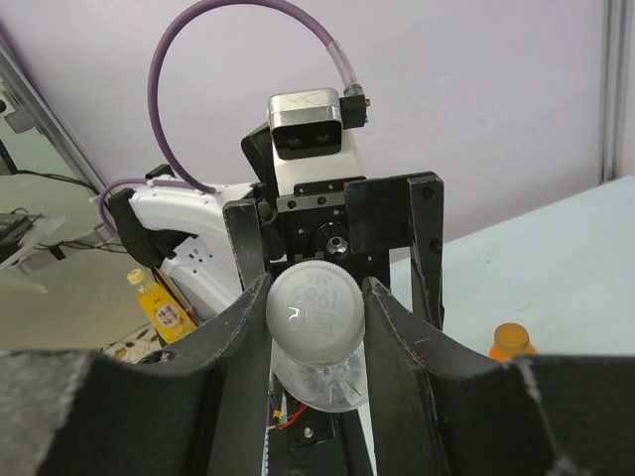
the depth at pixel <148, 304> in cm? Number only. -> 76.4
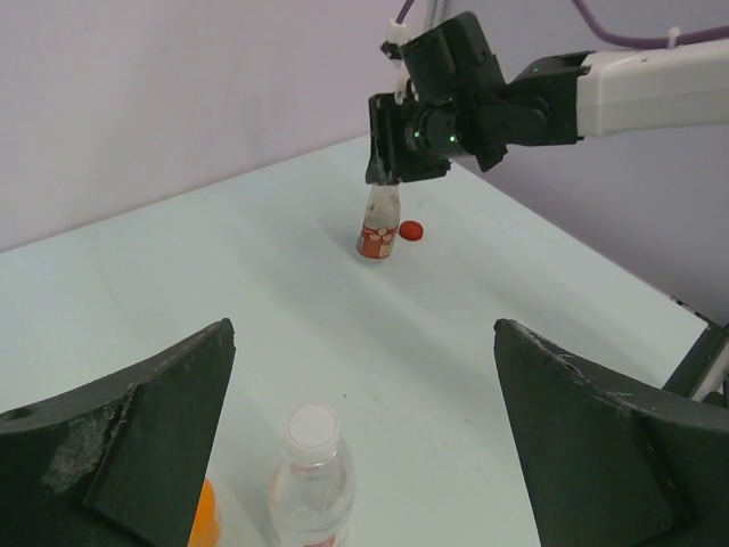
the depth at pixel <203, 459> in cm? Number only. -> 12.2
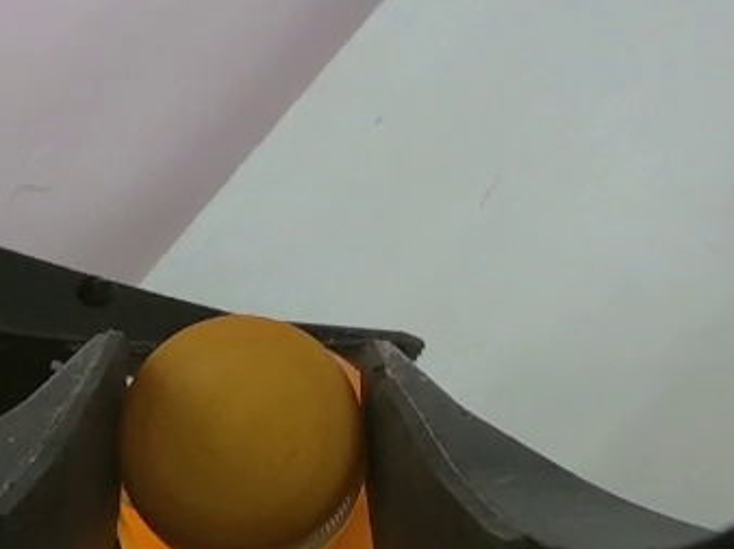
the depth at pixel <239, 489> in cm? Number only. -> 12.7
